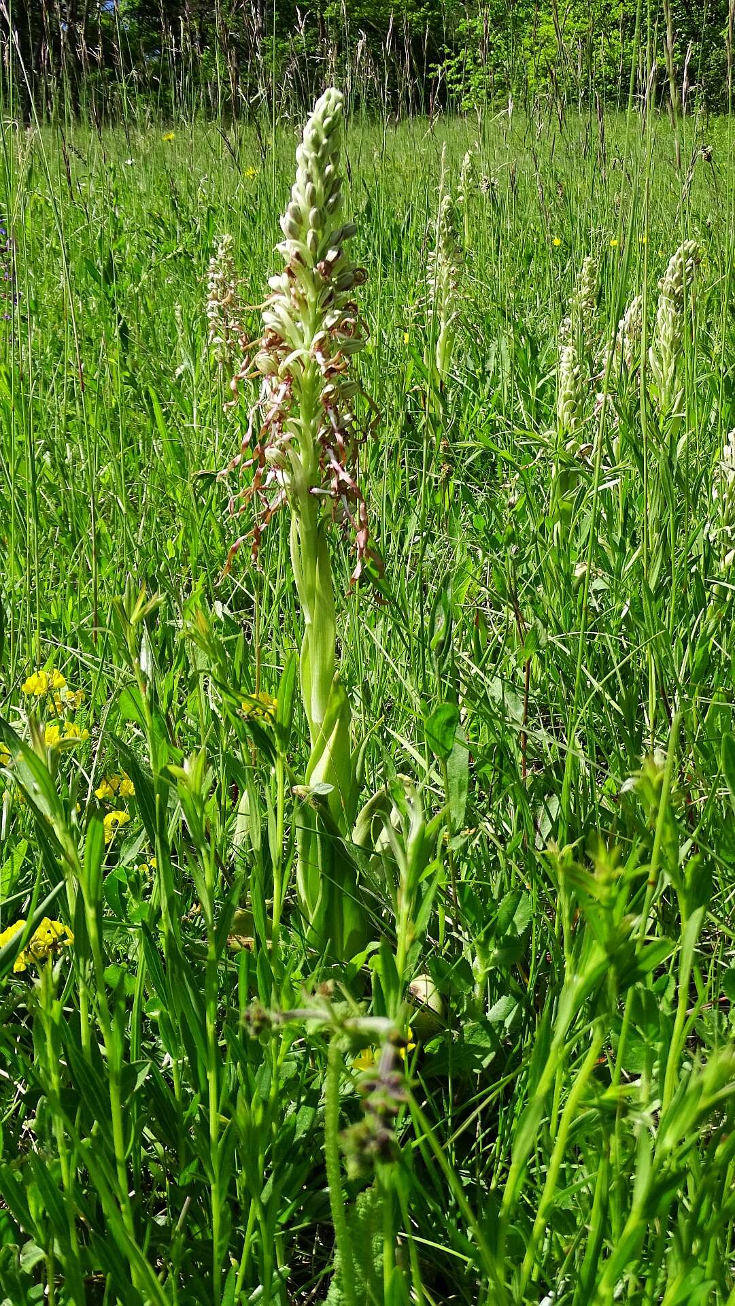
Operator: I need the length of the yellow flower cluster located at [59, 702]. (in cm) Leave out the unit.
Robot: 5.3
Operator: Ignore everything else; how wide is the yellow flower cluster located at [59, 702]? (in cm) Leave out the unit.
Robot: 3.8
Operator: check: width of the stalk with leaves located at [316, 500] < 4 centimetres? True or false?
Robot: false
Operator: Depth comparison between the white-green flower bud cone located at [444, 286] and the stalk with leaves located at [316, 500]: which is farther?
Robot: white-green flower bud cone
